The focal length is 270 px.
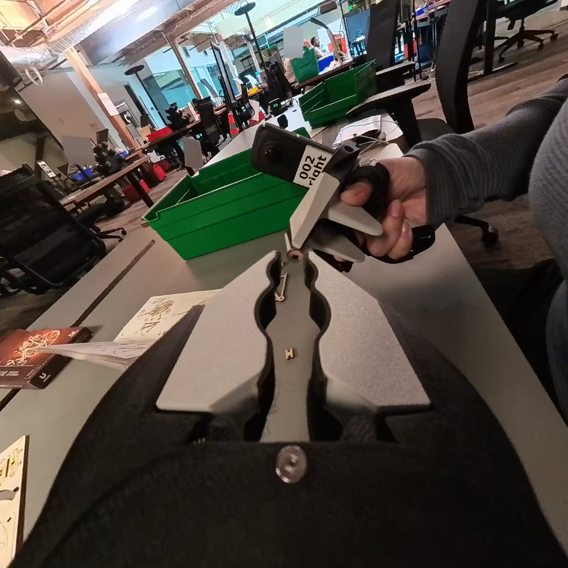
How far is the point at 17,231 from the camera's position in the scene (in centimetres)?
166.8

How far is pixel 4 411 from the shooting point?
0.37m

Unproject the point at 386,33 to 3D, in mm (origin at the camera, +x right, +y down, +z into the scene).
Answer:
(629, -1538, 1603)

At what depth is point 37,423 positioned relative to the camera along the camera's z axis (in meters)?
0.32

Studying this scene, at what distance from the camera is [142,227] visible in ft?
2.65

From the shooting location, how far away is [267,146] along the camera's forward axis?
0.860 ft

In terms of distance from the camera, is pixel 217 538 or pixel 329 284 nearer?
pixel 217 538

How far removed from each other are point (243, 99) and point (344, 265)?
17.262 feet

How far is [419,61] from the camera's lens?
13.709ft

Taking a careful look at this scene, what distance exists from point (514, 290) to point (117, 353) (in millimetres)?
444

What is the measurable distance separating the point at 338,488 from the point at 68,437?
13.82 inches

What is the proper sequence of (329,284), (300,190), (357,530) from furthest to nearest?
(300,190)
(329,284)
(357,530)

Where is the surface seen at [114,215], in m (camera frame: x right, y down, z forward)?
(-3.058, -1.261, 5.000)

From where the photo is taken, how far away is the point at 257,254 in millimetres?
424

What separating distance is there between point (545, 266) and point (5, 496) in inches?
24.38

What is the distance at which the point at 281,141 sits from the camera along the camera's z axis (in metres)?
0.26

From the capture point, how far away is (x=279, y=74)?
3.62 meters

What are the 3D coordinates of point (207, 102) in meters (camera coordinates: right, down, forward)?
(-1.144, -2.733, 4.058)

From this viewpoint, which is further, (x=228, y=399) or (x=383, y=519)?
(x=228, y=399)

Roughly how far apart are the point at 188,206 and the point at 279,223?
0.475ft

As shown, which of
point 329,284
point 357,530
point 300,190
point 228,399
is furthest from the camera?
point 300,190

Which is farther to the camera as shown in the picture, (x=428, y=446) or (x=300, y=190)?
(x=300, y=190)

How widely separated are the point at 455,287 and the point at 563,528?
0.16m
